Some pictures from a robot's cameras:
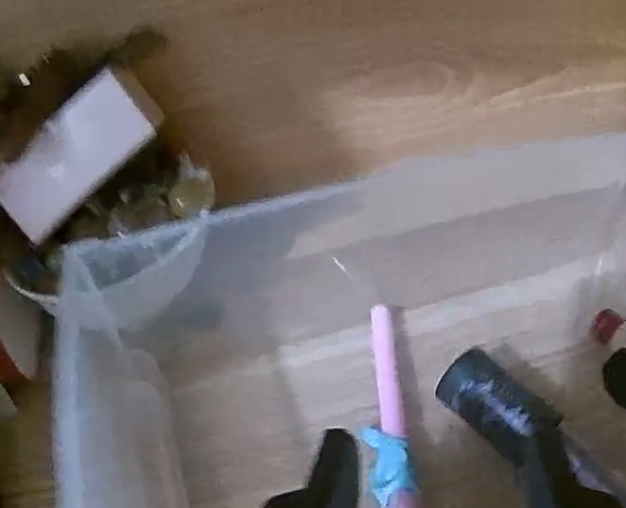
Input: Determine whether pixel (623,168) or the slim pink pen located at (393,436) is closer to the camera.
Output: slim pink pen located at (393,436)
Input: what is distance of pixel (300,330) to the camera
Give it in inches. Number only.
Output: 10.3
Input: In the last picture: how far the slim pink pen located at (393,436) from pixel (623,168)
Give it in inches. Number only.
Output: 6.7
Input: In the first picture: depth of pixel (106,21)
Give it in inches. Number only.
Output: 10.3
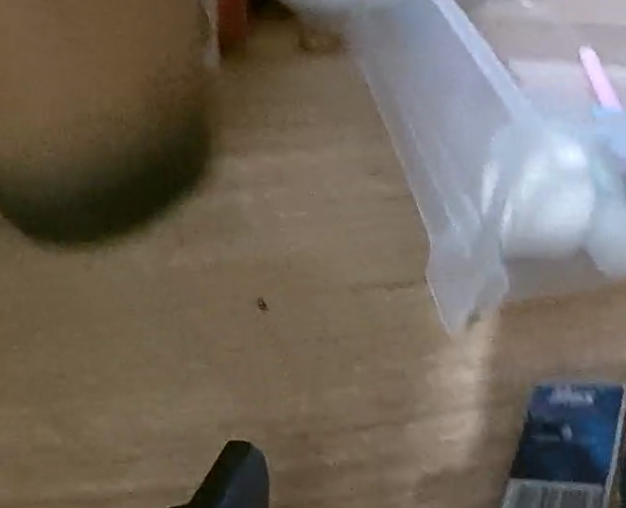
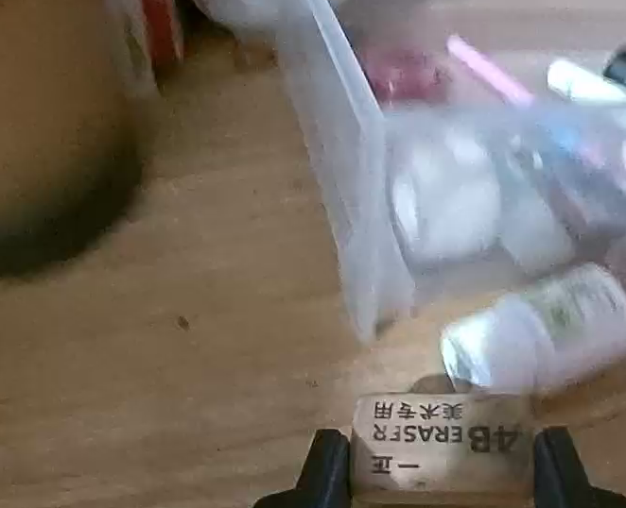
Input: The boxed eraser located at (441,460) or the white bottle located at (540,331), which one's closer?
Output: boxed eraser
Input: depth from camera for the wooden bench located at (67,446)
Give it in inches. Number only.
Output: 6.1
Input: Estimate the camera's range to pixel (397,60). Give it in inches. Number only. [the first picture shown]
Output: 12.3
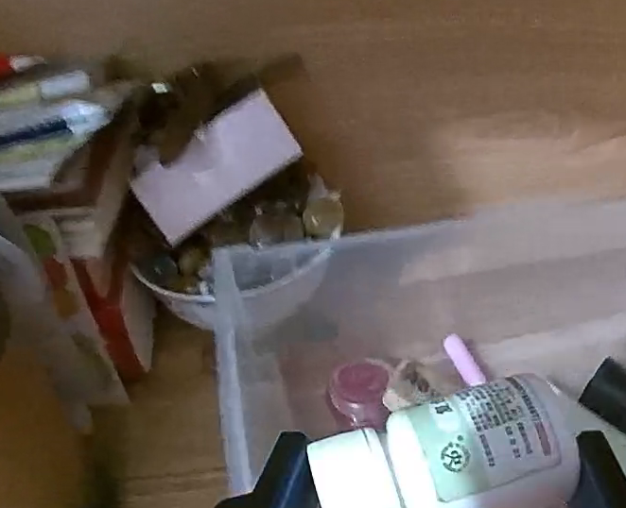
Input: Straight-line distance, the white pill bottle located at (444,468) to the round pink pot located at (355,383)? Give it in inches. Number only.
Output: 6.2
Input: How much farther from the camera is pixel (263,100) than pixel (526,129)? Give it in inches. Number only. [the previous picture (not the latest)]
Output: 5.5
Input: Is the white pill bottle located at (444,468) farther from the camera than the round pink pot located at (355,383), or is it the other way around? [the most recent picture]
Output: round pink pot
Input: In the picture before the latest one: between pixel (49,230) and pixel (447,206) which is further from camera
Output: pixel (49,230)
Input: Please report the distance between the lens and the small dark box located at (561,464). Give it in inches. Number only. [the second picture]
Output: 5.0
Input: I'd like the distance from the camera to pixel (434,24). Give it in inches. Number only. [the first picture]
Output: 11.9
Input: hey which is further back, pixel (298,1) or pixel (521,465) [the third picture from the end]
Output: pixel (298,1)
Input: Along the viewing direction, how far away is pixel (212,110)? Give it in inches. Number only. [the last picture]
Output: 9.7
